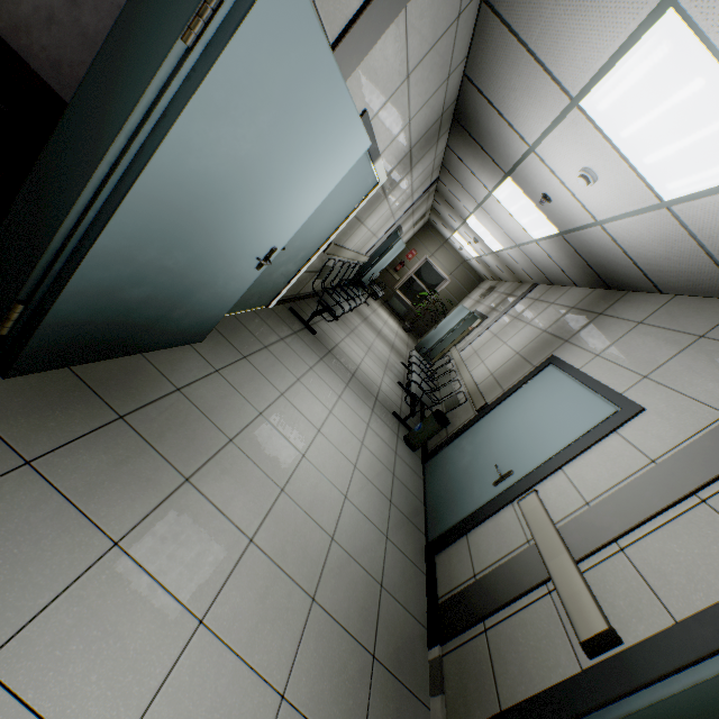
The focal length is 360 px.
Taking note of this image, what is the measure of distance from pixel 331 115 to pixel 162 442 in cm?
204

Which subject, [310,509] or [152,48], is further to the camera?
[310,509]

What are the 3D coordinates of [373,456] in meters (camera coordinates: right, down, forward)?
(0.16, 1.07, 3.97)

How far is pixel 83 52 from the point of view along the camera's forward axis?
1.97 metres

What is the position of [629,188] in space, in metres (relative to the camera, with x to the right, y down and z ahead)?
(2.13, -1.35, 2.83)

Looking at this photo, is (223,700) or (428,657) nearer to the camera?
(223,700)

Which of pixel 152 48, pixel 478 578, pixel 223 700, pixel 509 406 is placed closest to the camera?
pixel 152 48

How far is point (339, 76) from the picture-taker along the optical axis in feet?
5.63

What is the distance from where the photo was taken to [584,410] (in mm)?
3188

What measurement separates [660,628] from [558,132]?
11.2 ft

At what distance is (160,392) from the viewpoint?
2.33m

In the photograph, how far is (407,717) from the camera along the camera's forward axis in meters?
1.99

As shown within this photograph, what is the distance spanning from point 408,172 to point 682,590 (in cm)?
503

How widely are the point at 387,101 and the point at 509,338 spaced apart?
451 cm

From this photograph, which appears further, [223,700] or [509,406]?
[509,406]

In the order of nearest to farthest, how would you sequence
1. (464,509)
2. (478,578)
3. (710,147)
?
(710,147) → (478,578) → (464,509)

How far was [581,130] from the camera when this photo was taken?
277 cm

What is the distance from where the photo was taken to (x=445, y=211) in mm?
9344

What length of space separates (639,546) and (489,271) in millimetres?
9979

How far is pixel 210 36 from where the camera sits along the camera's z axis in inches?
47.0

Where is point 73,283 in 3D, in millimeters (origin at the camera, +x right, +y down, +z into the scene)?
(-1197, -317, 1505)

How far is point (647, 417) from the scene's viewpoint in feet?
8.59

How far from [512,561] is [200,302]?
281 centimetres
